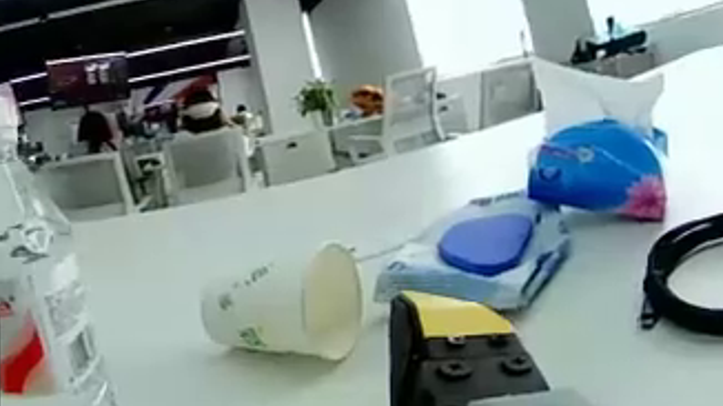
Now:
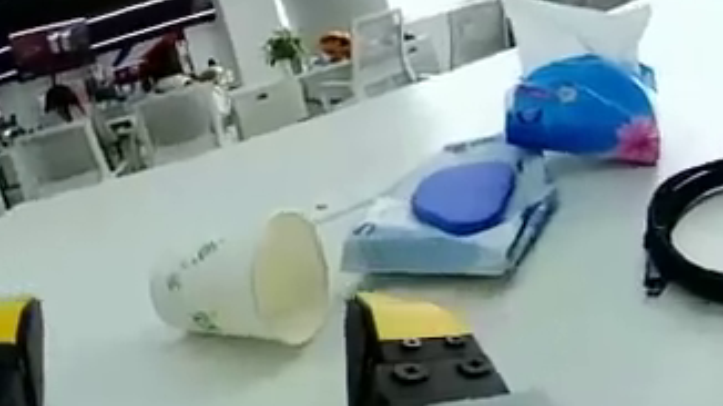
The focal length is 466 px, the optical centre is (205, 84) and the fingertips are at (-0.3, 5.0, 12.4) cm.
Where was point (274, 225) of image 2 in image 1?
[322, 254]
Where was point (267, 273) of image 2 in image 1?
[315, 294]
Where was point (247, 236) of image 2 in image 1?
[296, 262]
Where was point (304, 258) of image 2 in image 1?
[345, 286]
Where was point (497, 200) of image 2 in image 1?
[516, 247]
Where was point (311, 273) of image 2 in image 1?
[349, 300]
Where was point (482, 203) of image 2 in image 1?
[502, 249]
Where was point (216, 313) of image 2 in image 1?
[263, 330]
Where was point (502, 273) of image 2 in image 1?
[516, 308]
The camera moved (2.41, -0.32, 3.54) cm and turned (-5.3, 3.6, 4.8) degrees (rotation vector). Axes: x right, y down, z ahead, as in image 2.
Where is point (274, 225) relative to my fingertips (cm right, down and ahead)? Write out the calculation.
In image 1: (322, 254)
Lens distortion: too large to triangulate
Depth ≈ 23.7 cm
Right of the camera ≈ 3.7 cm
Down from the camera ≈ 7.5 cm
From the fingertips = (right, down, depth) - fingertips = (3.7, 7.5, 23.7) - (-0.3, 5.0, 12.4) = (4.0, 2.5, 11.3) cm
Would the fingertips close on that exact spot? no
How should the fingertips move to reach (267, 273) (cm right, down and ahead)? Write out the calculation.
In image 1: (315, 294)
Lens distortion: too large to triangulate
Depth ≈ 22.7 cm
Right of the camera ≈ 3.2 cm
Down from the camera ≈ 9.9 cm
From the fingertips = (right, down, depth) - fingertips = (3.2, 9.9, 22.7) - (-0.3, 5.0, 12.4) = (3.5, 4.9, 10.3) cm
Would the fingertips close on that exact spot? no
